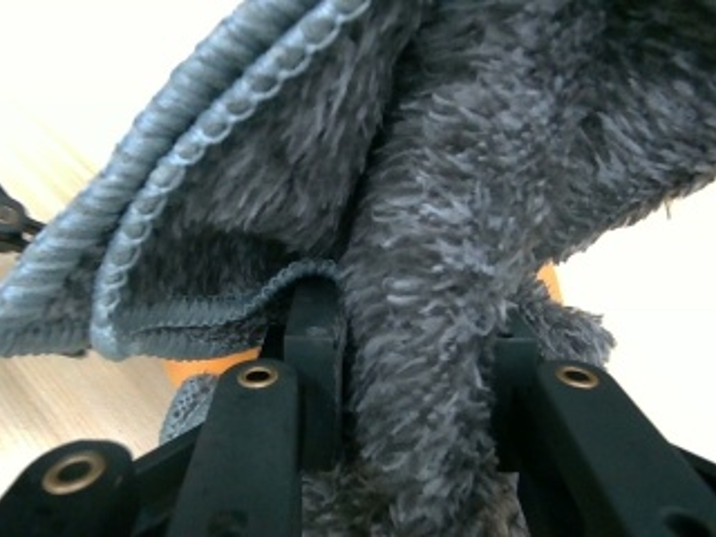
1. What's the distance to pixel (638,356) from the camera position?
1. 230 mm
2. 161 mm
1
2. How far does the camera sit from pixel (419,41)?
1. 75 mm
2. 35 mm
3. 16 mm
1
3. Pixel (638,356) and pixel (419,41): distance?
1. 382 mm
2. 211 mm
2
4. Looking at this photo, what's the depth of pixel (437,511)?
1. 35 mm
2. 71 mm
3. 146 mm
2
5. How far away from the viewer does pixel (470,453) sit?
1. 38 mm
2. 74 mm
2
